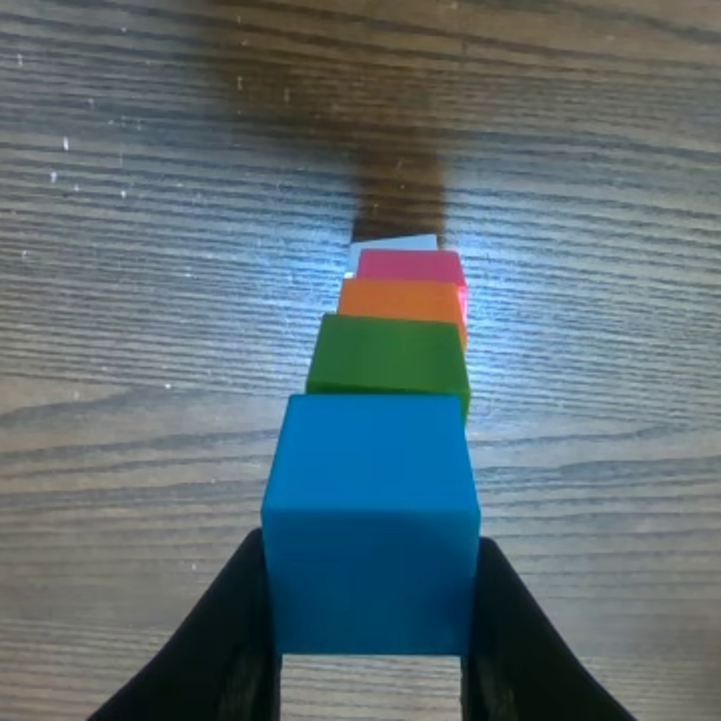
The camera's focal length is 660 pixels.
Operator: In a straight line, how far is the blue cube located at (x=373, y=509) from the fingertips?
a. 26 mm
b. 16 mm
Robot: a.
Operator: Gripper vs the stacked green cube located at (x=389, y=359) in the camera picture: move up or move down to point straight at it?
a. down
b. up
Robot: b.
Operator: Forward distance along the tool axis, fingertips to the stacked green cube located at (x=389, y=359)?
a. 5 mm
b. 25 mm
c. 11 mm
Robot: b.
